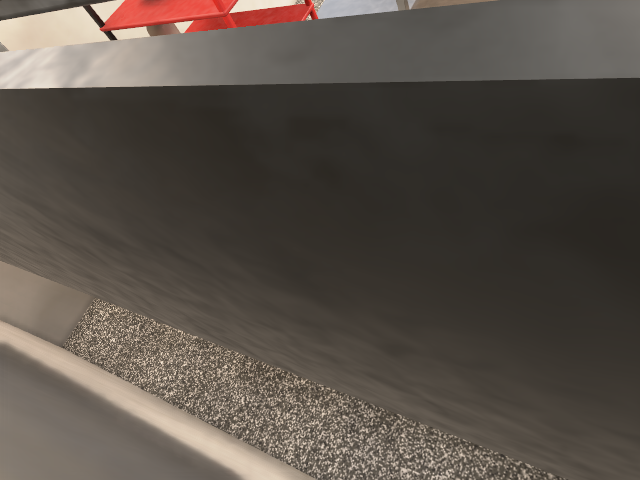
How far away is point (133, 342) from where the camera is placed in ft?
9.369

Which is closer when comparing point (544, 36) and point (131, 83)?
point (544, 36)

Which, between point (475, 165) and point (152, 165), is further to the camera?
point (152, 165)

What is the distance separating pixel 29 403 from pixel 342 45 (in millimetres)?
582

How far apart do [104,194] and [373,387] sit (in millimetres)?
447

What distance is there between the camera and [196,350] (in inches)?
104.01

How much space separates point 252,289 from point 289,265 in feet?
0.402

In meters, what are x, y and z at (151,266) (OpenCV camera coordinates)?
(-0.212, 0.033, 0.574)

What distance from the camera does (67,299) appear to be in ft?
10.012

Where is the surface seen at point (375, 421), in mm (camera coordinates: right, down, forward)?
(250, 819, 2057)

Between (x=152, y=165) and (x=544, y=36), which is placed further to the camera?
(x=152, y=165)

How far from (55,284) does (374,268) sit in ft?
10.536

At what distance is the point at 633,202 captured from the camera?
154mm

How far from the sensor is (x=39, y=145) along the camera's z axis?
0.357 meters

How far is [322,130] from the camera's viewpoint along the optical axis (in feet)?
0.628

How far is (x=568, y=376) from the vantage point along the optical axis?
31.2cm

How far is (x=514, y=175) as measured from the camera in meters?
0.167

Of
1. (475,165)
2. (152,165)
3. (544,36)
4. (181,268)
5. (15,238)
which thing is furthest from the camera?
(15,238)

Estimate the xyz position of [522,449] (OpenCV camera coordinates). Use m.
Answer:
(0.263, 0.272, 0.593)

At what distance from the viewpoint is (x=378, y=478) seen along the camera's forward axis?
75.79 inches

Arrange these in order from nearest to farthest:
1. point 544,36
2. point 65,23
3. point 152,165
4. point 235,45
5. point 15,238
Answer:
point 544,36, point 235,45, point 152,165, point 15,238, point 65,23

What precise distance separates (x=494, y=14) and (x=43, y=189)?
0.466 meters

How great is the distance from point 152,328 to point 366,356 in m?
2.633
